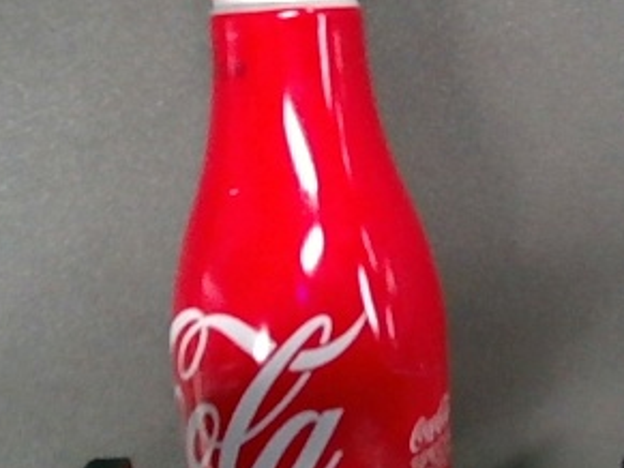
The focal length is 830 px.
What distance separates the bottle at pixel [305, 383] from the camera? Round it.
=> Around 12 centimeters
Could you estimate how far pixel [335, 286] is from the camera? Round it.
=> Around 13 centimeters
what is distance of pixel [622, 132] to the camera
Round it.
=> Around 17 centimeters
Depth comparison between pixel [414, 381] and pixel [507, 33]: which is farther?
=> Pixel [507, 33]
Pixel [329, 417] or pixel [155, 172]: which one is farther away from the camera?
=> Pixel [155, 172]
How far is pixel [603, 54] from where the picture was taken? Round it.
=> Around 17 centimeters
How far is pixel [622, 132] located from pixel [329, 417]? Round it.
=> Around 9 centimeters
